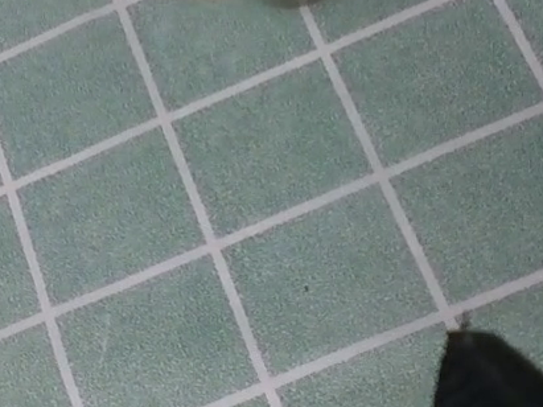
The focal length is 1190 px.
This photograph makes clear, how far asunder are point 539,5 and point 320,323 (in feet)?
0.332

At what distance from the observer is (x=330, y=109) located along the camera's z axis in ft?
1.043

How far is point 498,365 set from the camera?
109 mm

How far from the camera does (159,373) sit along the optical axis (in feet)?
1.001

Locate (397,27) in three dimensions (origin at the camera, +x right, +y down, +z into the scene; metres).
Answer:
(0.034, -0.047, 0.321)

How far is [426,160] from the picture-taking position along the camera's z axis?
0.310 m

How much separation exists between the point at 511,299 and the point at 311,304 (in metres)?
0.049

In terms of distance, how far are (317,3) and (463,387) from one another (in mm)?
229

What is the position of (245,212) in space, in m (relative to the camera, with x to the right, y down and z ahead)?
(-0.007, 0.002, 0.314)

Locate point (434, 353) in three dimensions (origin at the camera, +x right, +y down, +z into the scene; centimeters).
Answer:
(3.9, 3.6, 29.7)

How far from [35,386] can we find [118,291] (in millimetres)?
32

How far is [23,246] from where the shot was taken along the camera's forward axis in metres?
0.320

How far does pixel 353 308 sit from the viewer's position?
30.3cm

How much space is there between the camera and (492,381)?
0.105 m

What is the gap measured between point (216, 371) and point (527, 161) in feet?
0.310

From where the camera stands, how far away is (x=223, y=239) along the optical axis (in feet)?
1.024

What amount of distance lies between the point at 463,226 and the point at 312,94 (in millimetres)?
53

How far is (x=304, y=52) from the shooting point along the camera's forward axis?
1.061 ft
